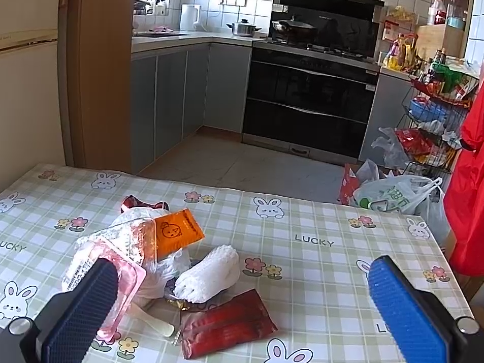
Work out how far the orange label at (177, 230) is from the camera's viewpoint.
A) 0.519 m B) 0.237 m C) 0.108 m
A
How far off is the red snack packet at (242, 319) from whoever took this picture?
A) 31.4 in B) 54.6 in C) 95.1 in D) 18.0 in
D
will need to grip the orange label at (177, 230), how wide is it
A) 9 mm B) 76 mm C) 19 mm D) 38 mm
B
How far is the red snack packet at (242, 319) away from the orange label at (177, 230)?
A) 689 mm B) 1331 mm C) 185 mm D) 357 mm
C
